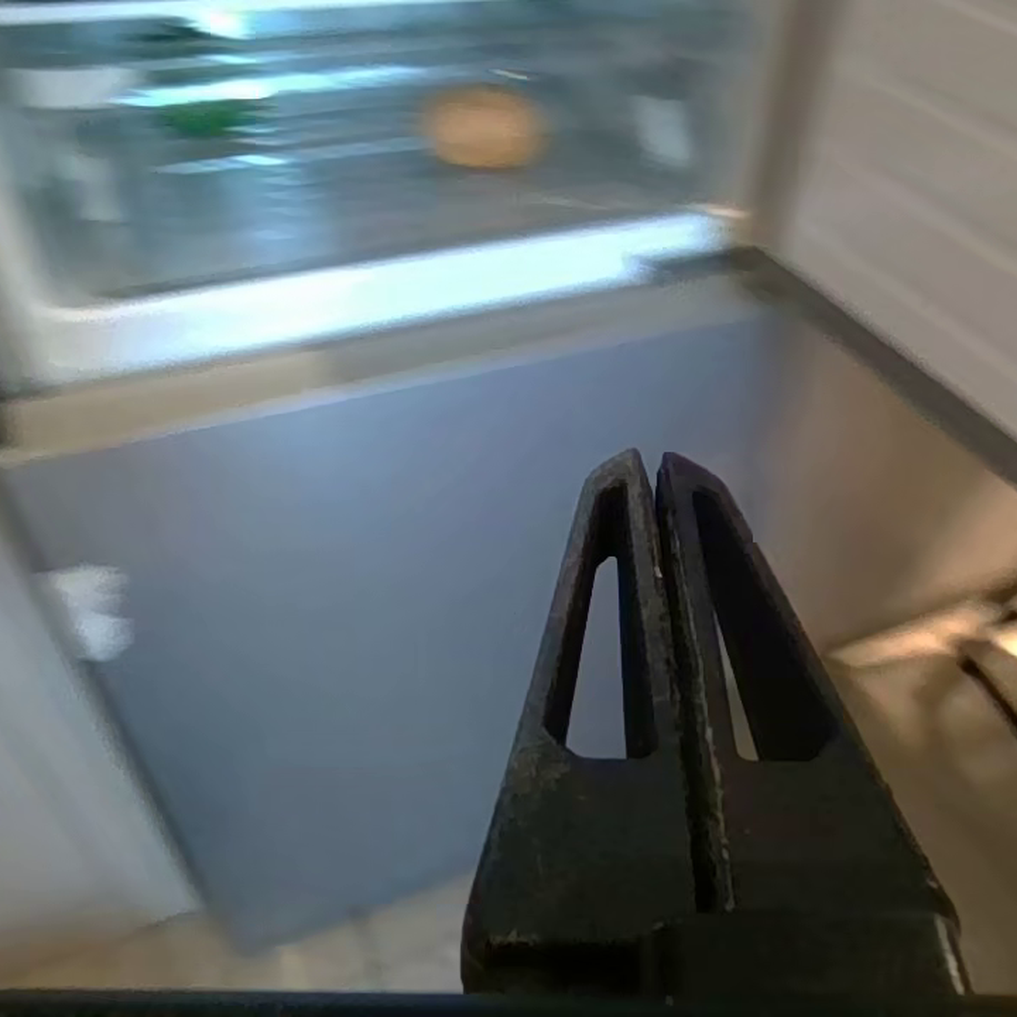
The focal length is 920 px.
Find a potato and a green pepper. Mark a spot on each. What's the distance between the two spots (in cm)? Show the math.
Potato: at (485, 126), depth: about 62.6 cm
Green pepper: at (212, 119), depth: about 54.8 cm
Gap in the image plane: about 15.8 cm
Depth gap = 62.6 - 54.8 = 7.8 cm
Straight-line distance = sqrt(gap in the image plane^2 + depth gap^2) = sqrt(15.8^2 + 7.8^2) = 17.6 cm
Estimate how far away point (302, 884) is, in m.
1.003
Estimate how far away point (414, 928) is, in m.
1.114
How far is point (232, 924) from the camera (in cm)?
100.2
